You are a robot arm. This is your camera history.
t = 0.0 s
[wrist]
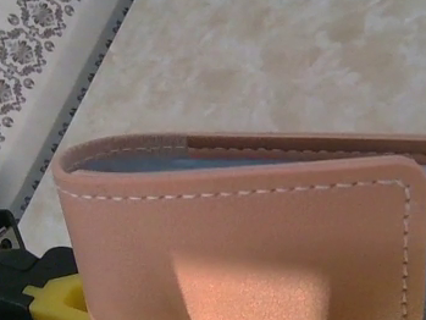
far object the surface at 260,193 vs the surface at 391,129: the surface at 391,129
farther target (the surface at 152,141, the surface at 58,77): the surface at 58,77
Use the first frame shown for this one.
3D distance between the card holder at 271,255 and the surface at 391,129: 34.0 centimeters
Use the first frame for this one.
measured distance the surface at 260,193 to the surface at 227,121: 42.6 centimeters
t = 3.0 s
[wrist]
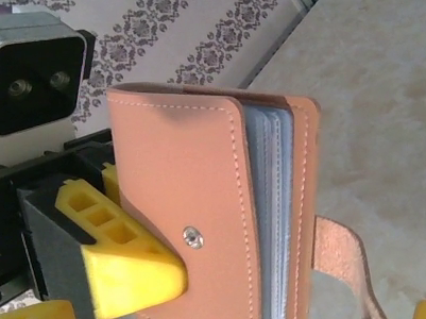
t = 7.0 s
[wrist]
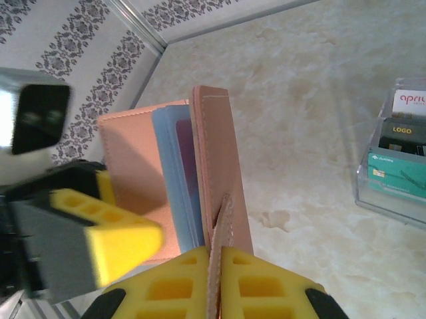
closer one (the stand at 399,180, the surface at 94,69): the stand at 399,180
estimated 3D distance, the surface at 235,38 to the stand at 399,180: 47.8 centimeters
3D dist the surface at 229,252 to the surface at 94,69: 76.8 centimeters
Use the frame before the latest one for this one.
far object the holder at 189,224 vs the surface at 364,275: the holder at 189,224
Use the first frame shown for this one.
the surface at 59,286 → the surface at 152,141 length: 5.5 centimeters
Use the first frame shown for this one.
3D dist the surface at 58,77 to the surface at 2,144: 12.3 centimeters
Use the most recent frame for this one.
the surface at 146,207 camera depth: 16.6 centimeters
